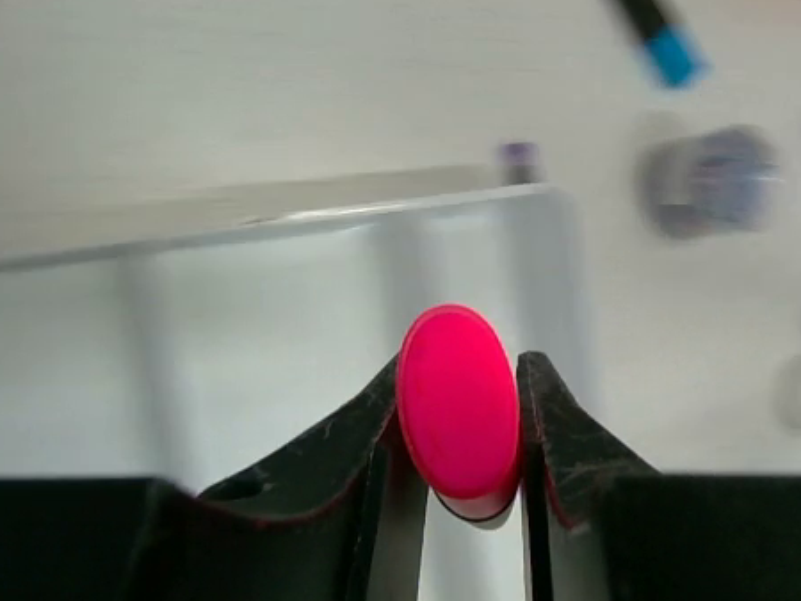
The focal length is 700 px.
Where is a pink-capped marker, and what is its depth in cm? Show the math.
Position in the image: (458, 404)
Edge pixels: (400, 417), (519, 408)
Apparent span = sqrt((519 - 400)**2 + (417 - 408)**2) = 119 px
Physical span ~ 1.7 cm
Distance = focal length * physical span / apparent span = 700 * 1.7 / 119 = 10.0 cm
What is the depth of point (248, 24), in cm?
27.6
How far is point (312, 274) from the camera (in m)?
0.285
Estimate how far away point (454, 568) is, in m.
0.318
